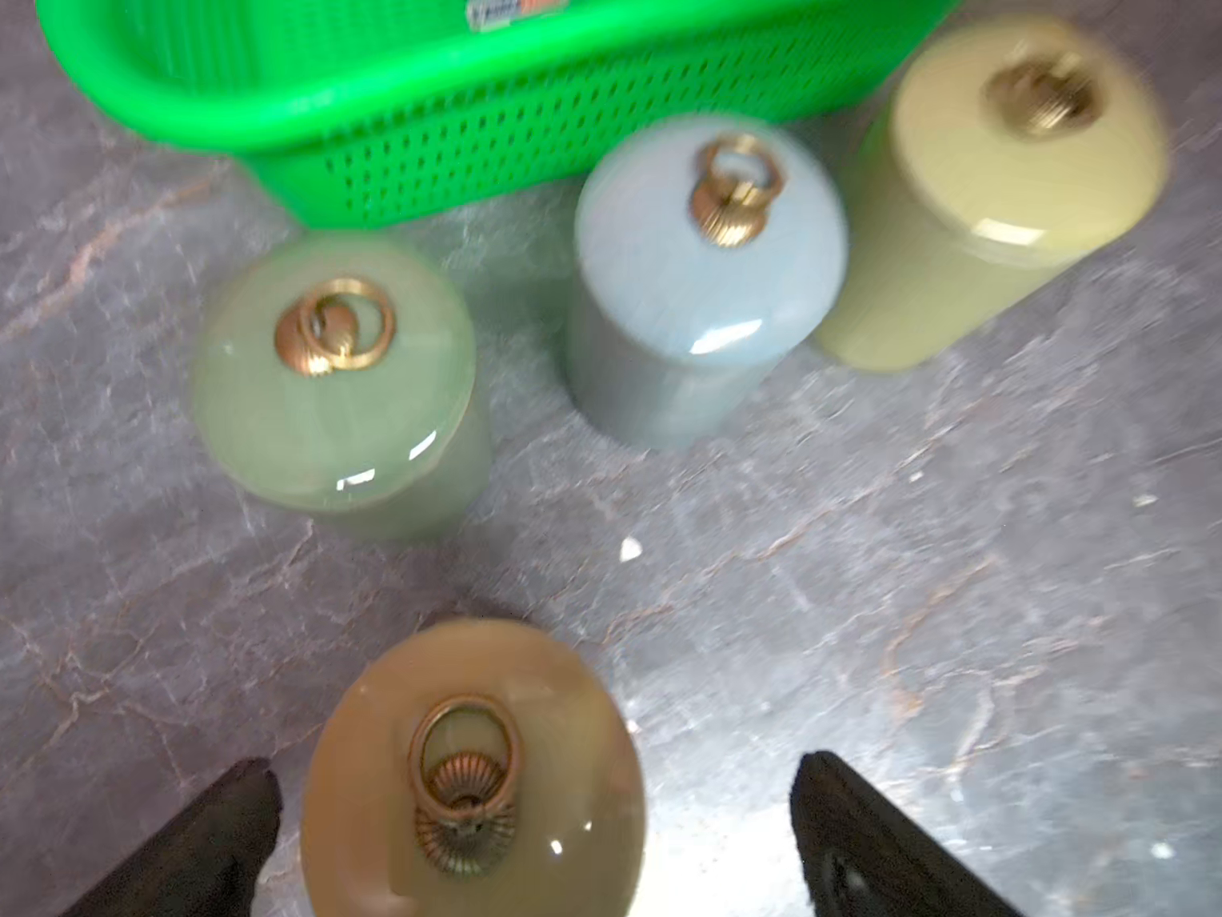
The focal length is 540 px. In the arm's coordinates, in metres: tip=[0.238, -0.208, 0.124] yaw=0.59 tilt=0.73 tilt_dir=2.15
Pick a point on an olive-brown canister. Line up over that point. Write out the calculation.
Olive-brown canister: at (469, 798)
Where the gripper would land: (534, 753)
Offset right in the picture: about -0.014 m
Offset up in the picture: about -0.008 m
Picture right, in the arm's axes = (cos(yaw), sin(yaw)) = (cos(0.59), sin(0.59)) = (0.831, 0.556)
Picture up, in the arm's axes = (-sin(yaw), cos(yaw)) = (-0.556, 0.831)
Move = offset right * picture right + offset up * picture up = -0.014 * (0.831, 0.556) + (-0.008) * (-0.556, 0.831) = (-0.007, -0.014) m
New position = tip + move = (0.238, -0.208) + (-0.007, -0.014) = (0.231, -0.222) m
Distance to move = sqrt((-0.007)^2 + (-0.014)^2) = 0.016 m
Lined up before moving (within 0.02 m)? 0.016 < 0.02, so yes
